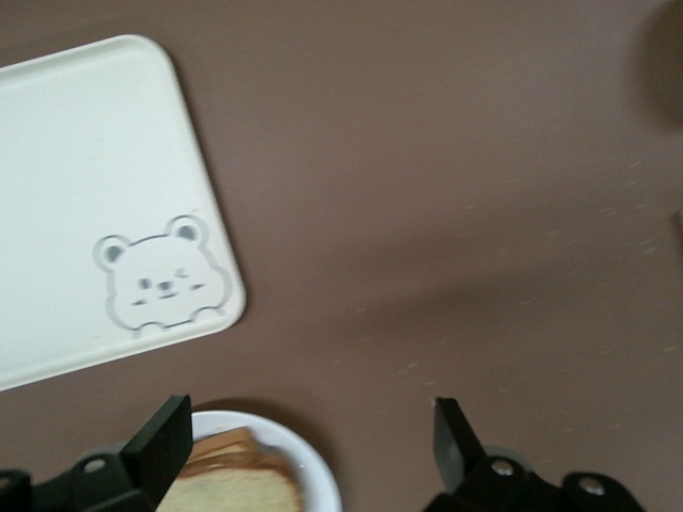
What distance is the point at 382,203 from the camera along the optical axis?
0.384 metres

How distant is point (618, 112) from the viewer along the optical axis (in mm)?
379

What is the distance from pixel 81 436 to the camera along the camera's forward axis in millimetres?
408

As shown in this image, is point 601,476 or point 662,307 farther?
point 662,307

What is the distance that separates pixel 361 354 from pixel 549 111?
11.35 inches

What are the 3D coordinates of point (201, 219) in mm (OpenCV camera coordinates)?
(-131, -35, 376)

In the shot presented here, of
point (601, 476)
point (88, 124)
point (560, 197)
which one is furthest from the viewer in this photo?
point (560, 197)

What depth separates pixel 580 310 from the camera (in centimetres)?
40.6

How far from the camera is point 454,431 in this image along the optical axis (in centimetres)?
12.3

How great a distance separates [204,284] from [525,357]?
0.323m

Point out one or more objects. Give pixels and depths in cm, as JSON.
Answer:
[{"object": "bread", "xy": [240, 485], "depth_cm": 35.9}]

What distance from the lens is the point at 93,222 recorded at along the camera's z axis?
37.5cm

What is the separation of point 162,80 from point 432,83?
23.7 centimetres

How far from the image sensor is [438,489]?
43.1 cm

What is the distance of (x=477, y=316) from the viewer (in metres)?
0.404

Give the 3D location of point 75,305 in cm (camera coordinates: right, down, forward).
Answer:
(-25.3, 4.5, 38.6)

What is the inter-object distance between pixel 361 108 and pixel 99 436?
0.409 m
